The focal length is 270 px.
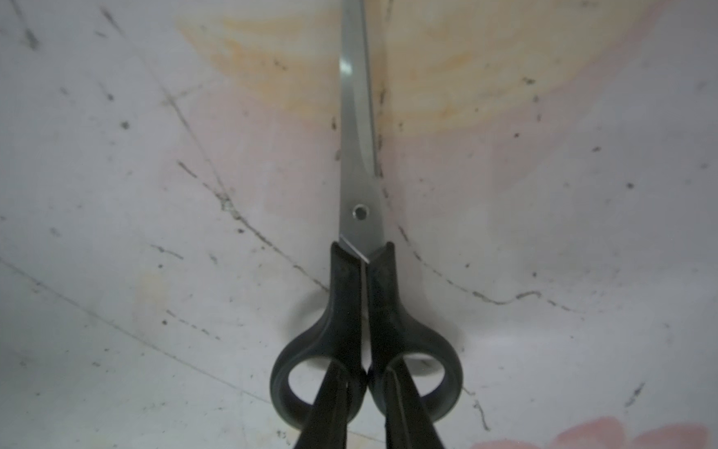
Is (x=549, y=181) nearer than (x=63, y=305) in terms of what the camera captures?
Yes

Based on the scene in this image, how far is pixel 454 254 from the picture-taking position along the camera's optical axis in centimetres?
8.8

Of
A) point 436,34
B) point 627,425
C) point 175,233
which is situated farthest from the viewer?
point 627,425

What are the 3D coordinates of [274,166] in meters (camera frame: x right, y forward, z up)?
(-0.024, 0.080, 0.016)

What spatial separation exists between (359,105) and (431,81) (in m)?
0.019

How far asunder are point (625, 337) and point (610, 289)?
22 millimetres

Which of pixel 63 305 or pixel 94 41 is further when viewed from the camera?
pixel 63 305

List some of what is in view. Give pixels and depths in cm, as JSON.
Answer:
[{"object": "scissors", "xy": [359, 214], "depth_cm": 7.6}]

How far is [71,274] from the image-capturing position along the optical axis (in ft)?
0.326

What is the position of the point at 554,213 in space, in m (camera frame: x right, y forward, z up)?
(0.059, 0.081, 0.003)

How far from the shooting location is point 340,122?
74 mm

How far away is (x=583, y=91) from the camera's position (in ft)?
0.225

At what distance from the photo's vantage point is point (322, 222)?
0.283ft

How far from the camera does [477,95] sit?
7.0cm

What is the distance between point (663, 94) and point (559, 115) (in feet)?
0.084

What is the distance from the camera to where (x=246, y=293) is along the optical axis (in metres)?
0.099

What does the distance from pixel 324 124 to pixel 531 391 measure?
4.82 inches

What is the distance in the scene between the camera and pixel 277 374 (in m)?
0.091
